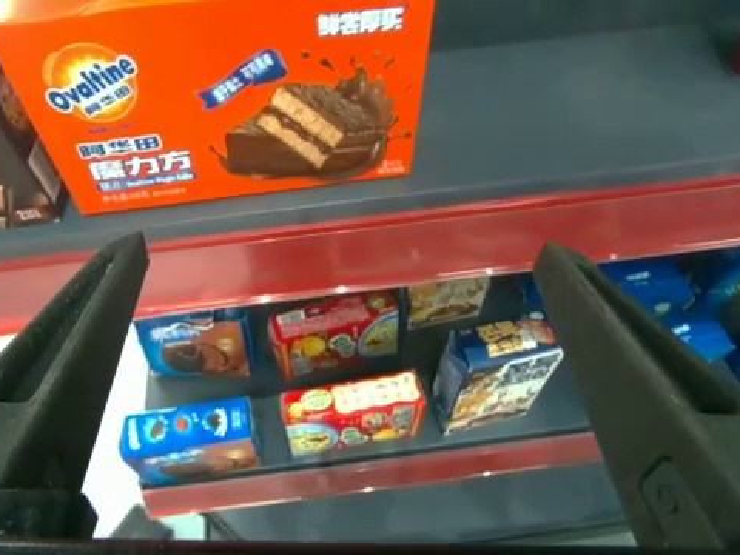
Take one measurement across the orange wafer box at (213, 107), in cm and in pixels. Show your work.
Actual span ≈ 16.7 cm
Edge pixels: (25, 107), (420, 107)
Span in the image = 420 - 25 = 395 px
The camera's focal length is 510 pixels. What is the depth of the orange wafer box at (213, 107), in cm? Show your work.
Depth = focal length · actual span / span in the image = 510 · 16.7 / 395 = 21.6 cm
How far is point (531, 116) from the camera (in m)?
0.295
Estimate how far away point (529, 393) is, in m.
0.541
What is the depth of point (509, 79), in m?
0.321
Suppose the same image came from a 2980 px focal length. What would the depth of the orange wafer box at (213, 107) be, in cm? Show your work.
Depth = focal length · actual span / span in the image = 2980 · 16.7 / 395 = 126.0 cm
